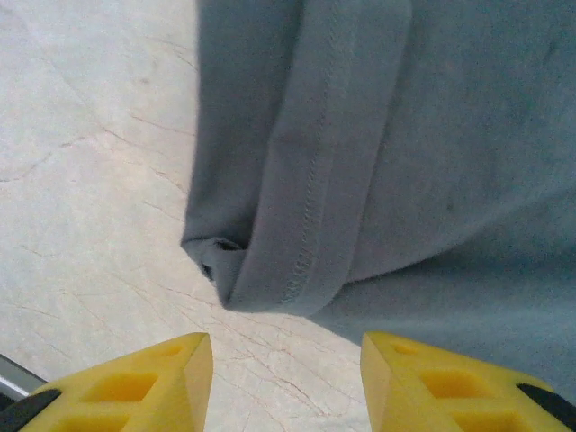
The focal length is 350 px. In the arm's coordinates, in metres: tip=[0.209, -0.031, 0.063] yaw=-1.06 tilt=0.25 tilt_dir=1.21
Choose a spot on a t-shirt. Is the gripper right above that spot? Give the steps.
T-shirt: pixel (405, 135)
Where the gripper would land: (300, 293)
Gap right in the picture ≈ 0.033 m
Gap up in the picture ≈ 0.053 m
Picture right, in the arm's axes = (cos(yaw), sin(yaw)) = (cos(-1.06), sin(-1.06)) = (0.489, -0.872)
Picture up, in the arm's axes = (-sin(yaw), cos(yaw)) = (0.872, 0.489)
Move = gap right × picture right + gap up × picture up = 0.033 × (0.489, -0.872) + 0.053 × (0.872, 0.489) = (0.062, -0.003) m
Goal = tip + move = (0.209, -0.031) + (0.062, -0.003) = (0.271, -0.034) m
Length of the move = √(0.062² + (-0.003)²) = 0.062 m
Lined up (within 0.02 m)? 0.062 ≥ 0.02, so no
